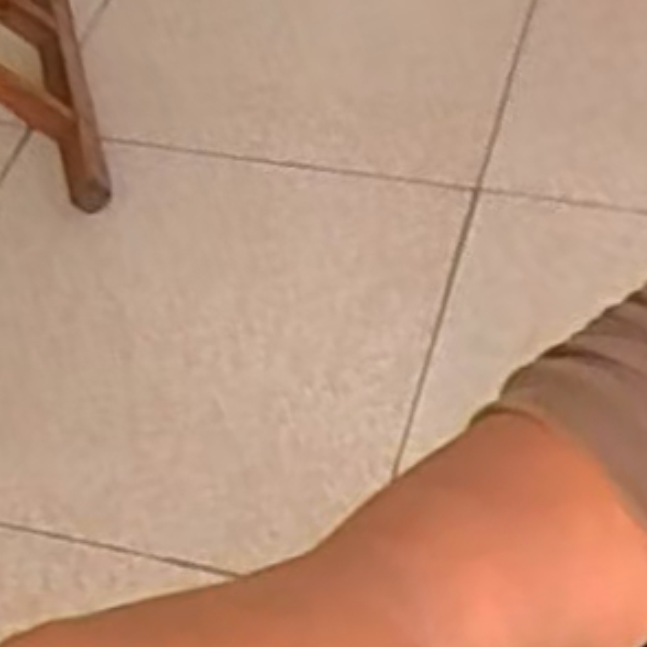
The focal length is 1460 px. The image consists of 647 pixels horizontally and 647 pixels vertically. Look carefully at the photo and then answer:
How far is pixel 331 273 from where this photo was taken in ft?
3.818

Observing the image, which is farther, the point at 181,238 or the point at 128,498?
the point at 181,238

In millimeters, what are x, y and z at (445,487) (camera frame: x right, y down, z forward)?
(25, 34, 305)

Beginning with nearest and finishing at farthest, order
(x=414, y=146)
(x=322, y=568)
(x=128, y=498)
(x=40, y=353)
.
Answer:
1. (x=322, y=568)
2. (x=128, y=498)
3. (x=40, y=353)
4. (x=414, y=146)

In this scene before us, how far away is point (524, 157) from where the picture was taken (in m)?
1.226

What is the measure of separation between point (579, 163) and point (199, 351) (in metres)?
0.362

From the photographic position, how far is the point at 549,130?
124.8 cm

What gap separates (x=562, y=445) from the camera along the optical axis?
0.314 m

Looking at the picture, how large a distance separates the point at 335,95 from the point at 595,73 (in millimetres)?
228

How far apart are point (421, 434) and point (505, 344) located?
0.309 ft

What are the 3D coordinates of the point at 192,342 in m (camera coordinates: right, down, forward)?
(-0.100, 0.014, 1.112)

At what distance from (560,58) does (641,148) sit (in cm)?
12.6

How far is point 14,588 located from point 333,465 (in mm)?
235

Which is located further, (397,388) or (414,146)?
(414,146)

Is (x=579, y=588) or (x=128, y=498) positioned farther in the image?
(x=128, y=498)

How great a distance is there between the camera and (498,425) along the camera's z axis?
32.4 centimetres

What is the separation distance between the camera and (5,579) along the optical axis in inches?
38.12

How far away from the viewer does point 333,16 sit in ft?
4.603

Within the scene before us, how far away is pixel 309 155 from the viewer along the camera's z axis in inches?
49.45

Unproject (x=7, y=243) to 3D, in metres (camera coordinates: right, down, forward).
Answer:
(-0.259, -0.066, 1.194)

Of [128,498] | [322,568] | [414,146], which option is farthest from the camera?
[414,146]

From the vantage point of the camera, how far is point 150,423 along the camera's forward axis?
1065mm

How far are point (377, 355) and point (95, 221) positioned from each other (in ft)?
0.900
